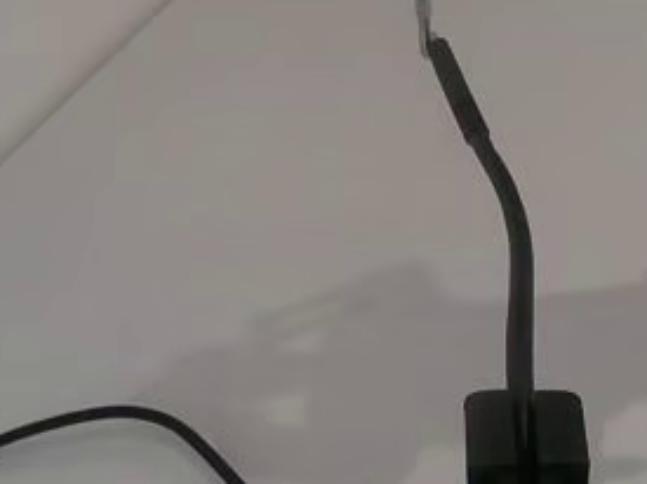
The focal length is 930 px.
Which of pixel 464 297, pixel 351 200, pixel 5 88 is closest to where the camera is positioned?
pixel 464 297

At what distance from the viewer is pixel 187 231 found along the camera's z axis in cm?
44.9

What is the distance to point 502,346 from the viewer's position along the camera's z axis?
335mm

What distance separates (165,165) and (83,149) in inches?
2.51

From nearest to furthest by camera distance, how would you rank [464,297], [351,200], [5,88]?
[464,297] < [351,200] < [5,88]

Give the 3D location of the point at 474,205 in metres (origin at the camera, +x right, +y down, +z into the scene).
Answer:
(0.065, -0.016, 0.398)

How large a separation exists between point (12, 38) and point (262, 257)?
23.7cm

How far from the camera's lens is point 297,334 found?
14.70 inches

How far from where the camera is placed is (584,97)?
43.1 cm

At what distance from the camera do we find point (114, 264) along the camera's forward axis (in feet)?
1.47

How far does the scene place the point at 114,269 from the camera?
1.460 feet

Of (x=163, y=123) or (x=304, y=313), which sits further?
(x=163, y=123)

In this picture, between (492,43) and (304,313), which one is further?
(492,43)

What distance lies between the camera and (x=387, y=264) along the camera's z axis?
38.7cm

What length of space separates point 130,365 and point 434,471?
0.477 feet

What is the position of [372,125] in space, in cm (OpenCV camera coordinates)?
(2.6, -5.7, 46.8)

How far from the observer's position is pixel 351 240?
40.6 centimetres

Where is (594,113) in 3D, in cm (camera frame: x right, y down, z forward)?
(12.4, -6.0, 41.9)

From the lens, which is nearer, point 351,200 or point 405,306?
point 405,306

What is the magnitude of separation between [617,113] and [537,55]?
0.07 meters

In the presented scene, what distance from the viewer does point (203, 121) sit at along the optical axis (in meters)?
0.52

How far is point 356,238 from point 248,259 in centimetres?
4.9

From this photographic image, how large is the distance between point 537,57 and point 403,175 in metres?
0.10
